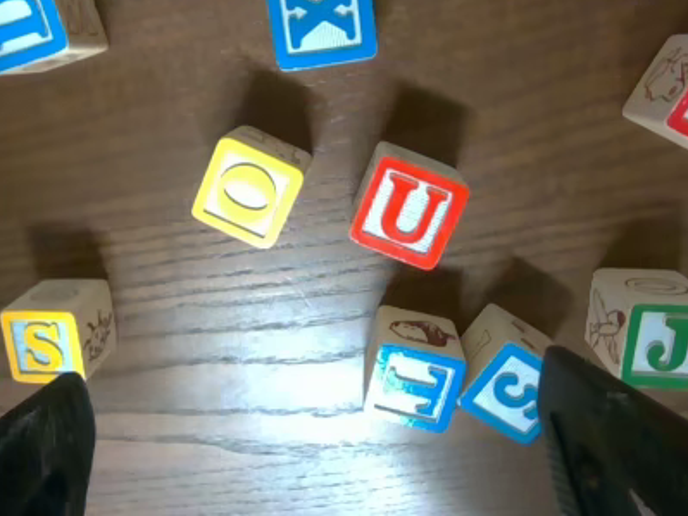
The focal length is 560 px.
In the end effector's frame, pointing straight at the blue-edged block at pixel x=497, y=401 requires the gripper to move down.
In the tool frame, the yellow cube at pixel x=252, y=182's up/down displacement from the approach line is 0.1 inches up.
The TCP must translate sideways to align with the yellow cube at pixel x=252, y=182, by 0.6 inches left.
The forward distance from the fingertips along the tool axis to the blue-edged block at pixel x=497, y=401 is 2.9 inches.
